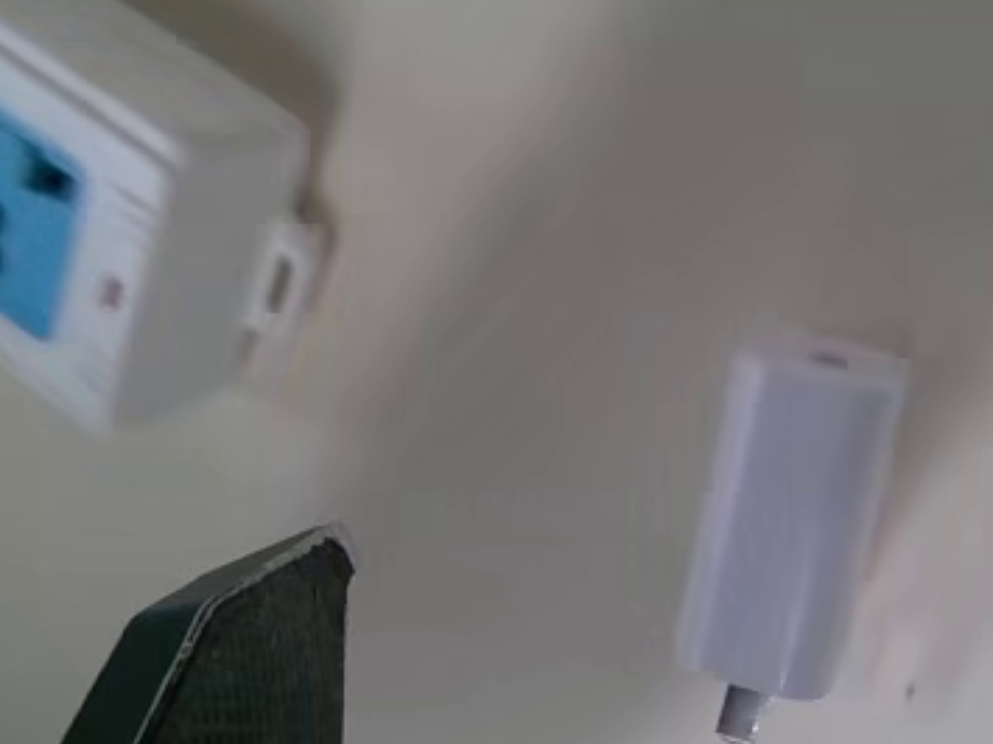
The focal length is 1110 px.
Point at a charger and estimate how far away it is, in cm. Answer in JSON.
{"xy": [801, 468], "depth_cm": 16.5}
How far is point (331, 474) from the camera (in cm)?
20.8
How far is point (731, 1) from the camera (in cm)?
16.2
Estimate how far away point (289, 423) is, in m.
0.208
